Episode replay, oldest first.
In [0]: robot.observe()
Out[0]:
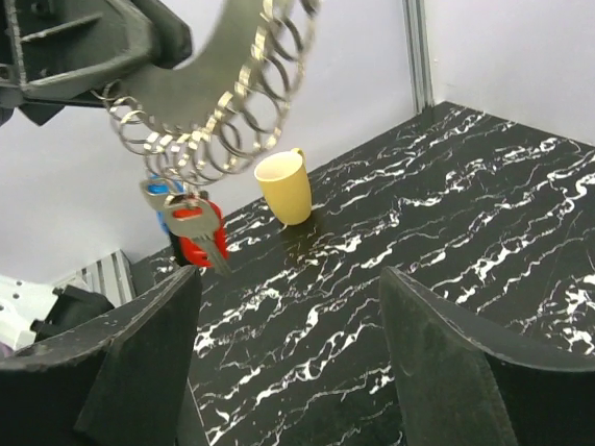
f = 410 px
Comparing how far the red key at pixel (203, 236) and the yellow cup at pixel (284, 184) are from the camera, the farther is the yellow cup.
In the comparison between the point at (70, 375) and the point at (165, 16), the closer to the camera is the point at (70, 375).
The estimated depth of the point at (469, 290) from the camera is 500 millimeters.
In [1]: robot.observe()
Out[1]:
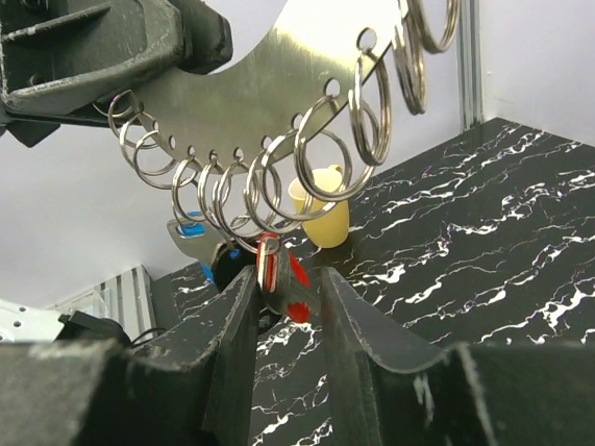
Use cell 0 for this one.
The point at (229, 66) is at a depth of 128 millimeters.
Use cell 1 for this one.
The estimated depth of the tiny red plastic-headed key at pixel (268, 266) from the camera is 136 millimeters.
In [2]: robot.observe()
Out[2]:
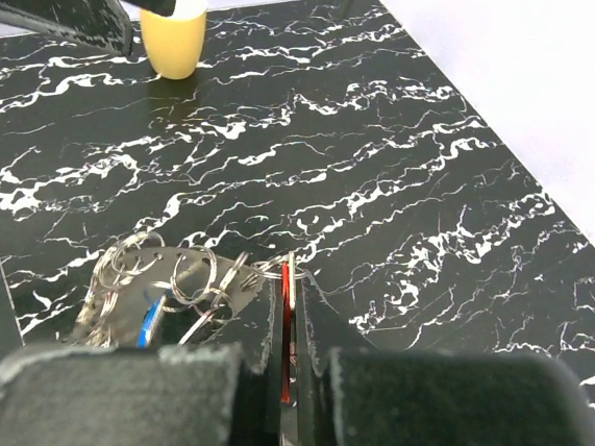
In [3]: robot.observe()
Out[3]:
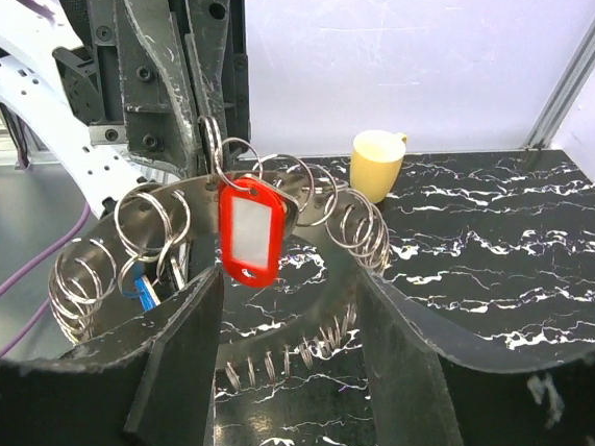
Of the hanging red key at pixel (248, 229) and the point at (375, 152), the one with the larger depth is the point at (375, 152).
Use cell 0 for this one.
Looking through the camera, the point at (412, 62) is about 874 millimeters away.
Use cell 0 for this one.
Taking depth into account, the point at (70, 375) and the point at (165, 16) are 156 millimeters apart.
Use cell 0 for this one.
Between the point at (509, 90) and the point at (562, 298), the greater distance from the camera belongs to the point at (509, 90).
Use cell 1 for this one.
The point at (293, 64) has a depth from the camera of 88 millimeters.
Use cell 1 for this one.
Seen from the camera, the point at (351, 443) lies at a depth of 76 millimeters.
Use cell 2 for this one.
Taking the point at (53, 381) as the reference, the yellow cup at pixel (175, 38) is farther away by 458 millimeters.
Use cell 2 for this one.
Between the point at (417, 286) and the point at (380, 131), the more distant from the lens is the point at (380, 131).
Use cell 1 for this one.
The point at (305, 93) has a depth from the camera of 87 millimeters.
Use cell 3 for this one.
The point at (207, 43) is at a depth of 159 millimeters.
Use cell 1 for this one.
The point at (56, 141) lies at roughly 597 millimeters from the camera.
